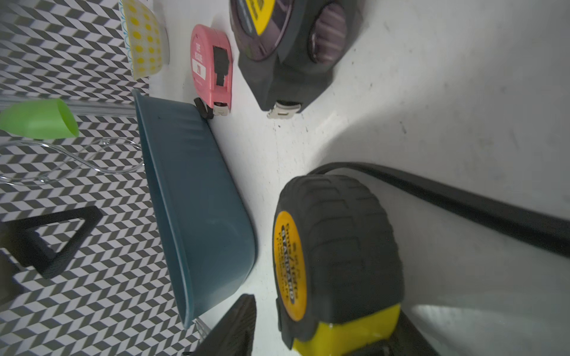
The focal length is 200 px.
For the fingers to point straight at the small pink tape measure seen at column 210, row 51, how much horizontal and vertical travel is needed? Tell me briefly.
Go 0.07 meters left and 0.11 meters up.

What distance along the pointing axis separates the jaws from the small pink tape measure? Tell me briefly.
0.12 meters more.

